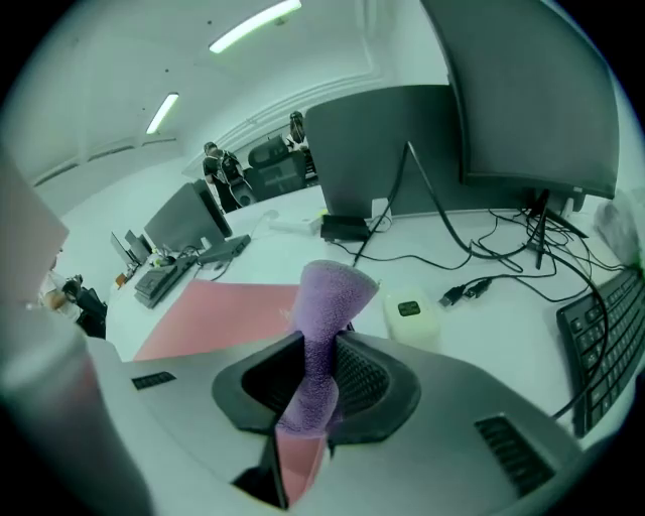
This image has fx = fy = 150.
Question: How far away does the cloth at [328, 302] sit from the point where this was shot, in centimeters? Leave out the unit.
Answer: 9.7

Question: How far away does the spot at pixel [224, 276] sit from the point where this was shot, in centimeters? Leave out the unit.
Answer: 33.9

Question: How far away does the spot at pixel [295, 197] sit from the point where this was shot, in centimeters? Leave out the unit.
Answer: 81.0

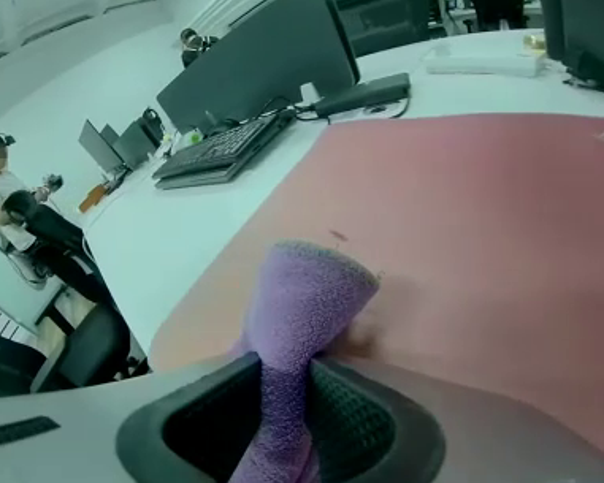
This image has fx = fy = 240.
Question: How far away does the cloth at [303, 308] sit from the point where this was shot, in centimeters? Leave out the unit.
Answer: 9.8

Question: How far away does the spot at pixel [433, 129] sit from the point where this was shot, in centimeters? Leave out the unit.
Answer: 25.9

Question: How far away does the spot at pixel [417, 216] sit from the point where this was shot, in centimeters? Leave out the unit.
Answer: 18.5

